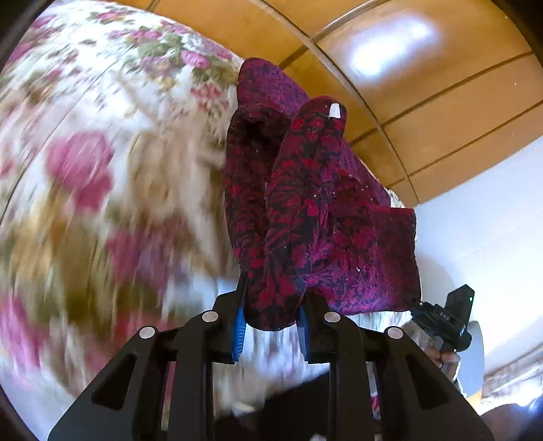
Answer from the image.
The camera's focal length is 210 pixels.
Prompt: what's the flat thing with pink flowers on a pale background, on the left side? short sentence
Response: It's a floral-print cloth that looks like a bedspread.

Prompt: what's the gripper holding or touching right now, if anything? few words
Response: a dark red garment

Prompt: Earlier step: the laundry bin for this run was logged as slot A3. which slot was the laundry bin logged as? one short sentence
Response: The laundry bin was logged as slot A3.

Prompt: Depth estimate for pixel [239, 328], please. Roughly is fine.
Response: Depth: 3 inches.

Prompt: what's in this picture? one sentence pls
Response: A wrist-camera view of a black gripper at a dark red piece of clothing over a floral-patterned cloth, with a shiny brown tiled floor beyond.

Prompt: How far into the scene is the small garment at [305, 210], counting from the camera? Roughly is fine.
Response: I'd say 4 inches.

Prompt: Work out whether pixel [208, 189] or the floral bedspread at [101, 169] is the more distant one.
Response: Pixel [208, 189] is the more distant one.

